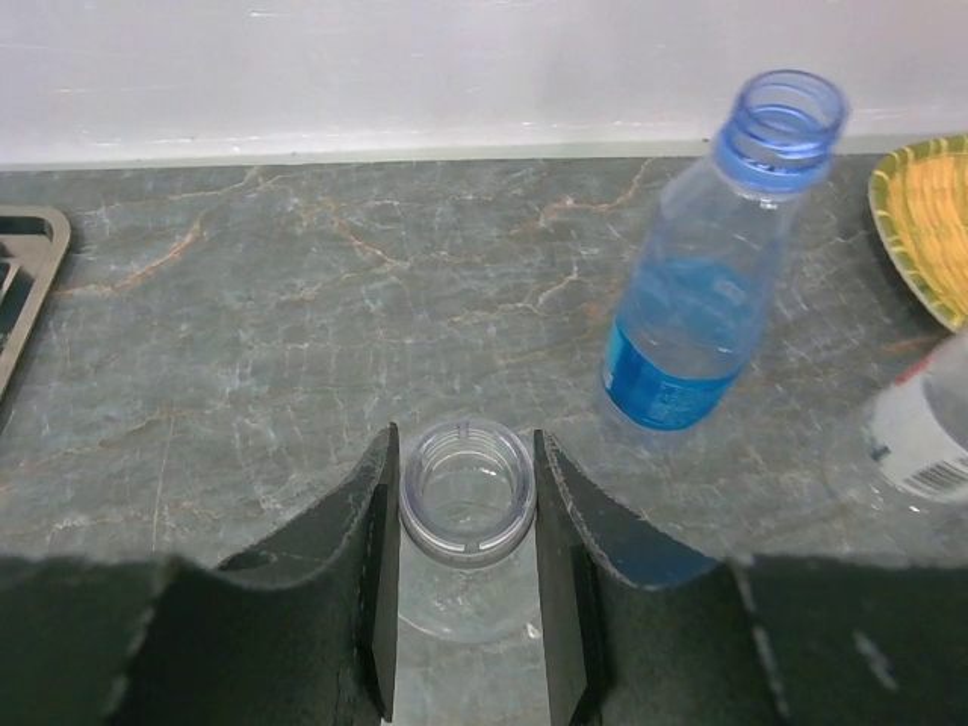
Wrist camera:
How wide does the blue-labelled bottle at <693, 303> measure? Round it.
5 centimetres
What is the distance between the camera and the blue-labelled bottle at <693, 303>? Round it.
22 centimetres
